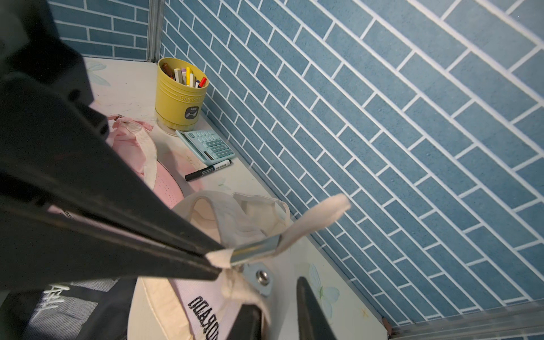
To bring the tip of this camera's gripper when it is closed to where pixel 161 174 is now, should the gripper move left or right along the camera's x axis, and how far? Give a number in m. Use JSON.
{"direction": "left", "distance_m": 0.244}

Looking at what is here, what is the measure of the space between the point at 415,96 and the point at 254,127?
413mm

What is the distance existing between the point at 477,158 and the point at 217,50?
686mm

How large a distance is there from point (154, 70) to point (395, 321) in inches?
43.63

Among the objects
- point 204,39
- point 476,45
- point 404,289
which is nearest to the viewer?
point 476,45

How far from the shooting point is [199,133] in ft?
1.916

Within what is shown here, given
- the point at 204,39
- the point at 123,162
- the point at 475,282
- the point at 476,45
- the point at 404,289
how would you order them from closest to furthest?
the point at 123,162, the point at 476,45, the point at 475,282, the point at 404,289, the point at 204,39

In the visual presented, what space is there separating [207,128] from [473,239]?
0.732 metres

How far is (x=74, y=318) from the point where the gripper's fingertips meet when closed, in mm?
354

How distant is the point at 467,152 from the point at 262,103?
47.4cm

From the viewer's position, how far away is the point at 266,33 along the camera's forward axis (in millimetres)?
488

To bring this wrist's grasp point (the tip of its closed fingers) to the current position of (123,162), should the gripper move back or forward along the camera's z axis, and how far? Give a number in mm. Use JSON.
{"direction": "back", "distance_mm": 31}

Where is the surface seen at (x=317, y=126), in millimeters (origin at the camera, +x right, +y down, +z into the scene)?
(111, -120, 496)

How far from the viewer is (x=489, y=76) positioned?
0.314 meters

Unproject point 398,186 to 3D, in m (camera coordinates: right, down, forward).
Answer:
(0.284, 0.023, 0.438)

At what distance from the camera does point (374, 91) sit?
1.321 ft

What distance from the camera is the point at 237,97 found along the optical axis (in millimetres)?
607

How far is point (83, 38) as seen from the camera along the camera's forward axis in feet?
1.909

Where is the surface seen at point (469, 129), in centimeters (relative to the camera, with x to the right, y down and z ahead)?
(35.3, -7.9, 34.5)

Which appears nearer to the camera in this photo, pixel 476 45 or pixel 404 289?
pixel 476 45

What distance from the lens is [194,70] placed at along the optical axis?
0.526m

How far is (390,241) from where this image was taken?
48.5 centimetres

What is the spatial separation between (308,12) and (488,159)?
1.454 feet

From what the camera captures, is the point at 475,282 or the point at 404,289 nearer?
the point at 475,282

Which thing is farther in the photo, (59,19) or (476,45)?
(59,19)

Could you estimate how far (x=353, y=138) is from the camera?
0.457 metres

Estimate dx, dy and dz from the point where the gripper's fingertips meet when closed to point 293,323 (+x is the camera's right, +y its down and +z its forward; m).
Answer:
(0.040, 0.242, 0.311)
